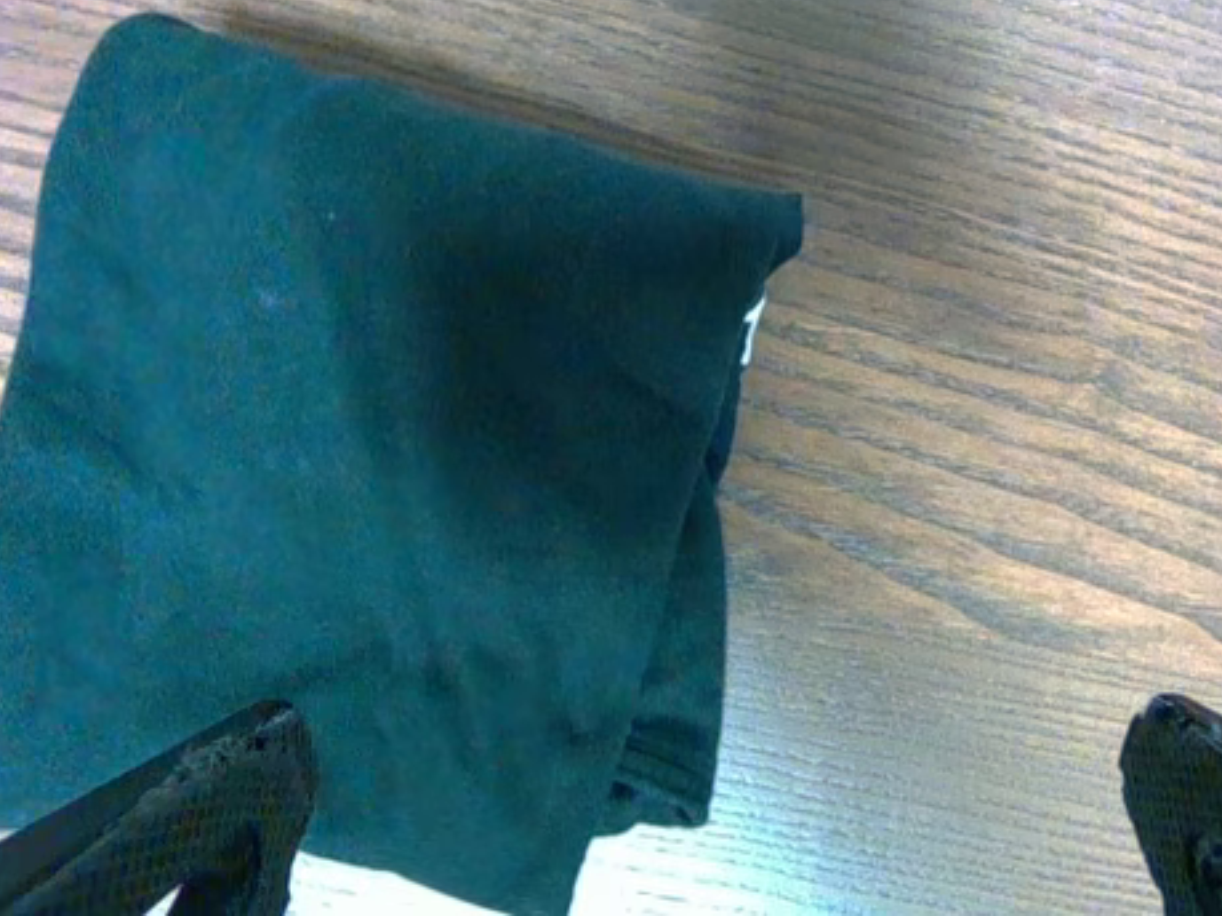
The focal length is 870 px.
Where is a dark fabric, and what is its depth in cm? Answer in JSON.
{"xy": [358, 454], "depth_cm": 17.9}
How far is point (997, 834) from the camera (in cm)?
22.2
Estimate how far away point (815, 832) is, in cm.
21.7
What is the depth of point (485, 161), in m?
0.176
